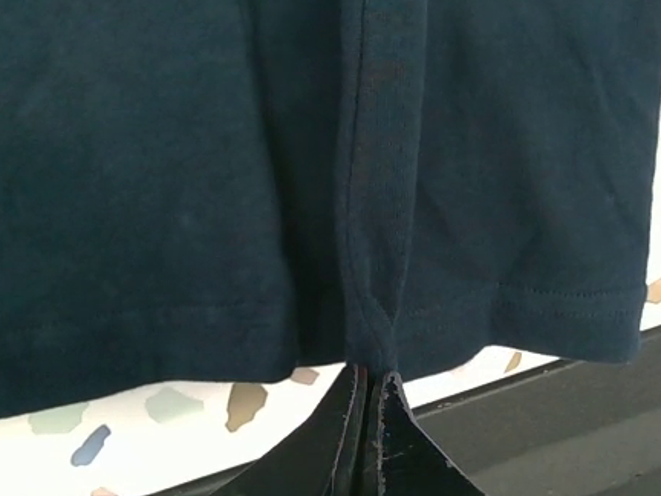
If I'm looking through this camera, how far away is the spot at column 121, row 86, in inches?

5.4

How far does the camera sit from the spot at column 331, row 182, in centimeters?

14.9

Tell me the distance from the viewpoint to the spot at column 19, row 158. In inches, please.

5.3

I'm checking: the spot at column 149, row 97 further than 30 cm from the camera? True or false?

False.

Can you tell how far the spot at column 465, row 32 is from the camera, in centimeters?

13.6

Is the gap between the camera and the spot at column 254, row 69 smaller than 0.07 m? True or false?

False.

